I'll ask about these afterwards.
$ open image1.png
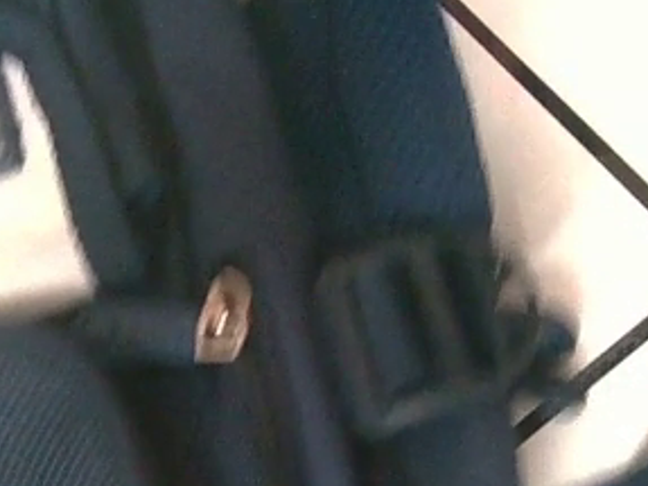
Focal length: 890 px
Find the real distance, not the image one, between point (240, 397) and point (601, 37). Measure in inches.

around 4.6 inches

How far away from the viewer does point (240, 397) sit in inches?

around 6.6 inches

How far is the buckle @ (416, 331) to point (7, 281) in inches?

around 3.2 inches

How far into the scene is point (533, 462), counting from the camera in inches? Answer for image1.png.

around 7.3 inches

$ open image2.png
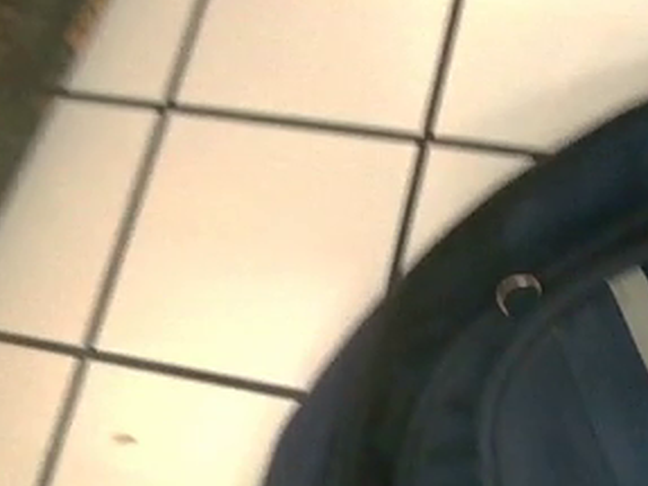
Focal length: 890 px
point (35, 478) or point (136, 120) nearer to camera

point (35, 478)

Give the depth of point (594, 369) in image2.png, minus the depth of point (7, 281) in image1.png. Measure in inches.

1.9 inches

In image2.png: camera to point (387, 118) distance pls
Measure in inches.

around 13.0 inches

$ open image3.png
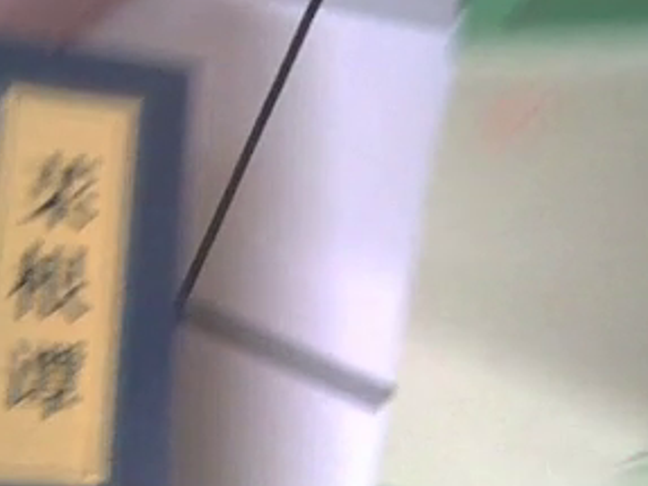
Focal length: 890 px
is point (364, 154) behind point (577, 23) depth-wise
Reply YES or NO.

YES

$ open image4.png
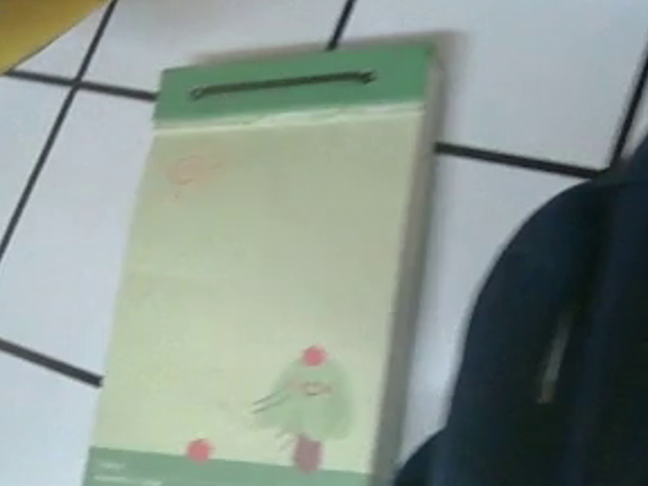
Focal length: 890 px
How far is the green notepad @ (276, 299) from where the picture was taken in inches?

around 9.9 inches

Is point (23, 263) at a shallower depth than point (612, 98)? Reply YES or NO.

NO

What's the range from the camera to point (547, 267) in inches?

around 7.2 inches

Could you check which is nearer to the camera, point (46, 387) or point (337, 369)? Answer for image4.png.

point (337, 369)

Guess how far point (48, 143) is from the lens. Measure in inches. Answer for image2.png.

around 13.7 inches

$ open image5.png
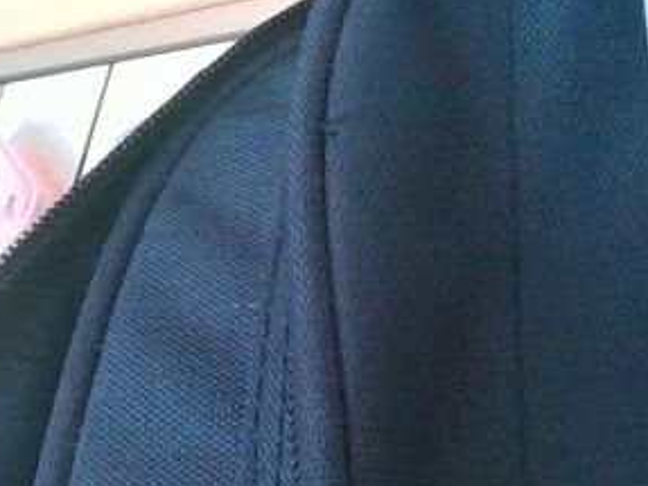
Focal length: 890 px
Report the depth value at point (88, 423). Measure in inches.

around 5.2 inches

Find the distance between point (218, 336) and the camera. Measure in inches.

around 5.2 inches

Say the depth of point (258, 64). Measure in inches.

around 6.1 inches

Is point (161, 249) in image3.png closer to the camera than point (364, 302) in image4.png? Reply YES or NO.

YES

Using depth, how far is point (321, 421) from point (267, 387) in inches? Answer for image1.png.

around 0.5 inches

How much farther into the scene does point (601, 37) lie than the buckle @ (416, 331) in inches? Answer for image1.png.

around 1.7 inches

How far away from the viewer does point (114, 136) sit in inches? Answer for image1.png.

around 7.1 inches

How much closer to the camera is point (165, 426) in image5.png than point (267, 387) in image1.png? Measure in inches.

1.6 inches

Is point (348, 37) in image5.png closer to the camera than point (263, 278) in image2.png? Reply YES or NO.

YES

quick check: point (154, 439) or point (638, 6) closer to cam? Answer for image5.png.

point (154, 439)

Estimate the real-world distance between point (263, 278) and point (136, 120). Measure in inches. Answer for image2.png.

around 3.4 inches

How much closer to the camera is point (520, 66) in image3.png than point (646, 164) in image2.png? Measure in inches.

2.4 inches

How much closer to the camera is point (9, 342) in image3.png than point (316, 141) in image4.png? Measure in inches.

3.0 inches

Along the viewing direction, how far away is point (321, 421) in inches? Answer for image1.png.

around 6.5 inches

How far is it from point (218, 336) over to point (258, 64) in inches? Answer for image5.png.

around 1.9 inches

